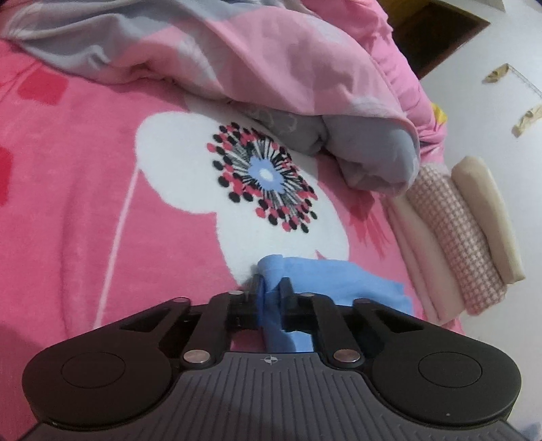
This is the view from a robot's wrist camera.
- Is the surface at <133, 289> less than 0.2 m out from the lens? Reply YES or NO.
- YES
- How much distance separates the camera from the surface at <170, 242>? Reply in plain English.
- Measured from the camera, the surface at <170, 242> is 13 cm away.
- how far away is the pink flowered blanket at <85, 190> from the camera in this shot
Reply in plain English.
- The range from the camera to the pink flowered blanket at <85, 190> is 11 cm.
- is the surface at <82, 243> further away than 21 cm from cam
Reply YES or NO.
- NO
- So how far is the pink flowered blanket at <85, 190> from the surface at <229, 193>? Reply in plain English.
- Measured point to point, the pink flowered blanket at <85, 190> and the surface at <229, 193> are 11 cm apart.
